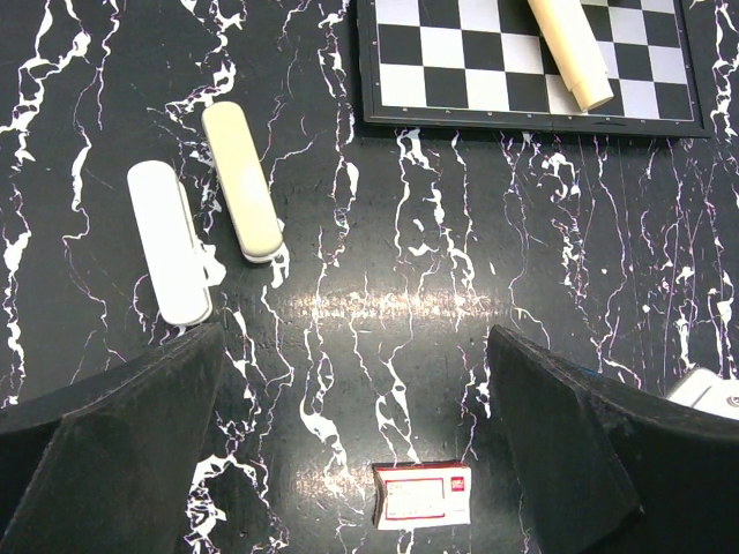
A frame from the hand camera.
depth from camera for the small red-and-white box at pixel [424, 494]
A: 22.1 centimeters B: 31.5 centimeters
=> B
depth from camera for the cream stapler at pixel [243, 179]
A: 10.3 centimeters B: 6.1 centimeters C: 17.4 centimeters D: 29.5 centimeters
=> D
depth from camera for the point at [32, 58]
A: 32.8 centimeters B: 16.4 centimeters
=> A
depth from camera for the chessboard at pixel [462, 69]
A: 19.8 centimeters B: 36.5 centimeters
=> B
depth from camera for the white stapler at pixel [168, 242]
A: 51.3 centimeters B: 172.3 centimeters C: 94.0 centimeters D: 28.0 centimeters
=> D
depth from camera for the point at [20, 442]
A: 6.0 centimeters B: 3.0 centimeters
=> A
